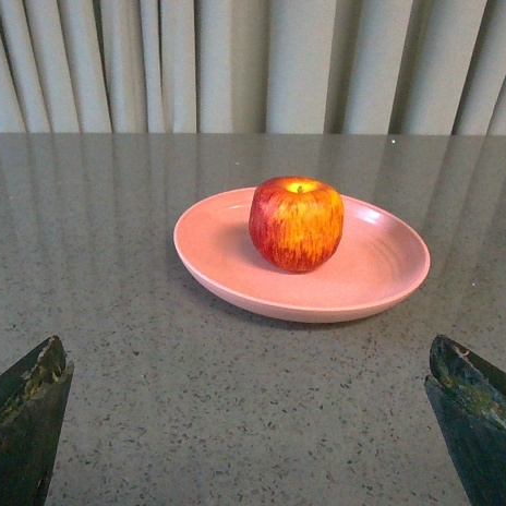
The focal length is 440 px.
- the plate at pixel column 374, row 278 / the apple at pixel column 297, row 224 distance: 0.080 meters
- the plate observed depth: 0.328 meters
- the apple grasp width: 0.067 meters
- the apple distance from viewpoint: 0.303 meters
